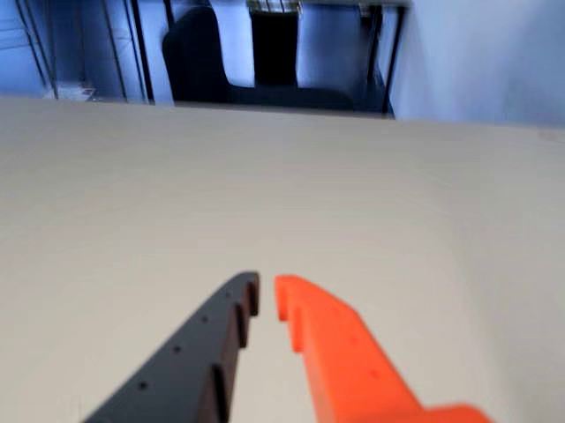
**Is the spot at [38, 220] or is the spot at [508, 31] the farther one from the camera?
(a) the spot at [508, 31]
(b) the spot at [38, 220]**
a

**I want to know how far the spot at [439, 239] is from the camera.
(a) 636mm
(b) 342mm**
a

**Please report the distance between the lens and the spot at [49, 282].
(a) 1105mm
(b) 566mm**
b

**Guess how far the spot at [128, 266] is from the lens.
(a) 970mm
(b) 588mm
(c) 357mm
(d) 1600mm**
b

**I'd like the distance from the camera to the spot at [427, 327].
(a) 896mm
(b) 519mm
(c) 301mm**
b

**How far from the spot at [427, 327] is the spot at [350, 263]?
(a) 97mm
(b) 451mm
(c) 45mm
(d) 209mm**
a

